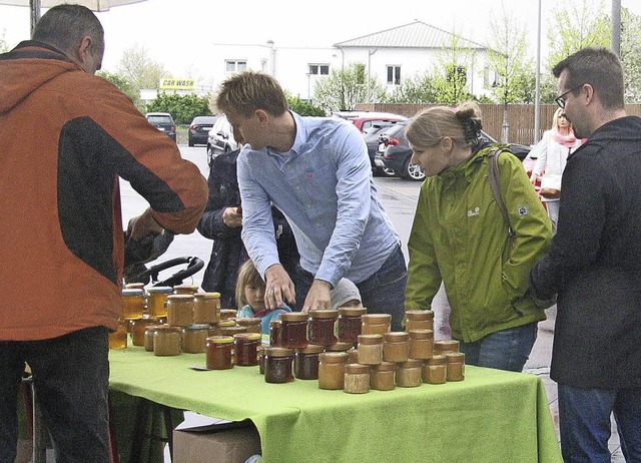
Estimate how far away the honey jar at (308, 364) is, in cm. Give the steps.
Opposite edges: (308, 344), (308, 380)
True size ≈ 10.8 cm
Size in the image = 380 - 344 = 36 px
Focal length ≈ 1030 px
Distance from the camera = focal length · true size / size in the image = 1030 · 10.8 / 36 = 309.0 cm
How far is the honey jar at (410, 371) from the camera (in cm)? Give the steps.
Opposite edges: (409, 358), (409, 387)
True size ≈ 8.5 cm
Size in the image = 387 - 358 = 29 px
Distance from the camera = focal length · true size / size in the image = 1030 · 8.5 / 29 = 301.9 cm
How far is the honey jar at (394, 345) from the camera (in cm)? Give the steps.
Opposite edges: (396, 331), (396, 363)
True size ≈ 9.3 cm
Size in the image = 363 - 331 = 32 px
Distance from the camera = focal length · true size / size in the image = 1030 · 9.3 / 32 = 299.3 cm
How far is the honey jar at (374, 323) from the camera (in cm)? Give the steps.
Opposite edges: (361, 324), (390, 324)
True size ≈ 9.1 cm
Size in the image = 390 - 361 = 29 px
Distance from the camera = focal length · true size / size in the image = 1030 · 9.1 / 29 = 323.2 cm
